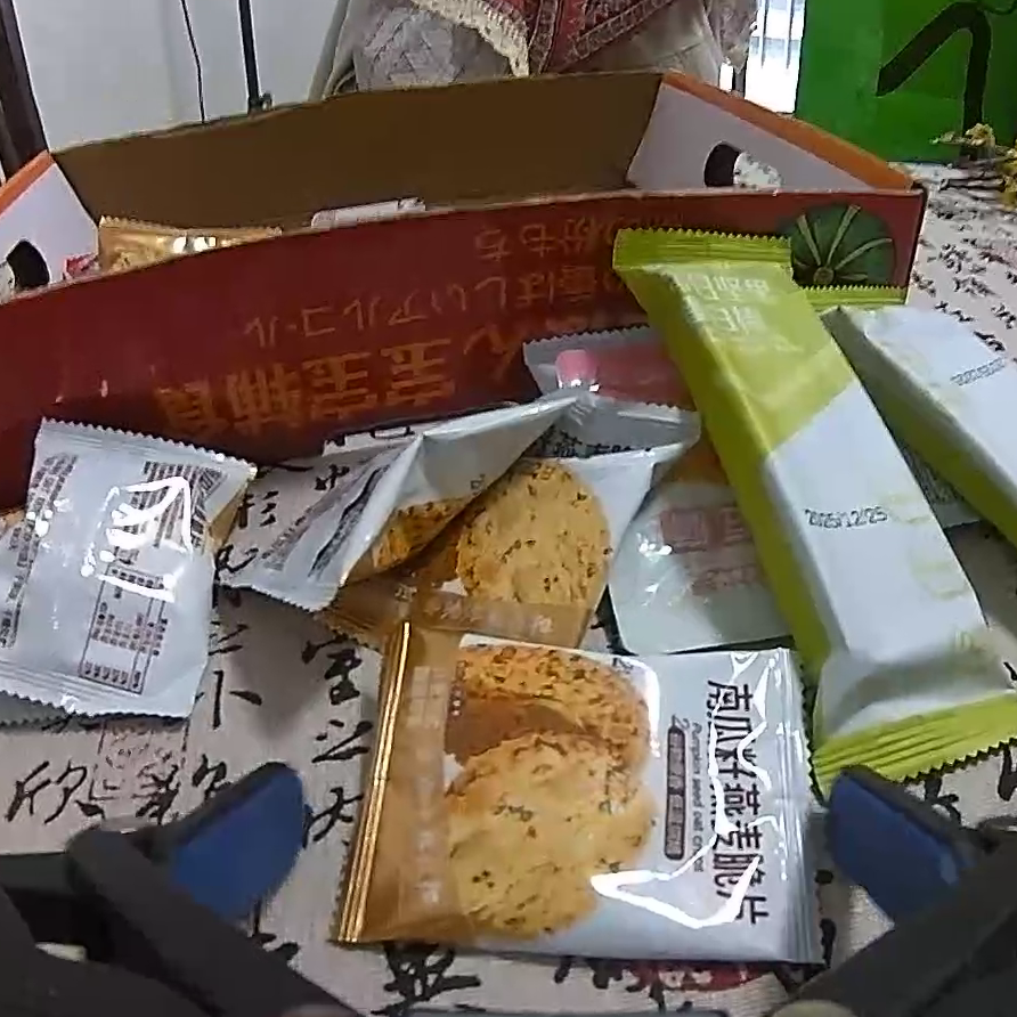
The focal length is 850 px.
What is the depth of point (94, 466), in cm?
18.7
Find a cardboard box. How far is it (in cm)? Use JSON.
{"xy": [275, 347], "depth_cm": 21.2}
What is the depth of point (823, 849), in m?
0.146
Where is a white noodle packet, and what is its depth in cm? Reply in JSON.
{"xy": [84, 615], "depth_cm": 17.0}
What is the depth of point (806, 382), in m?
0.195
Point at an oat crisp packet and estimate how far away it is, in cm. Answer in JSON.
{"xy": [553, 799], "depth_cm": 14.3}
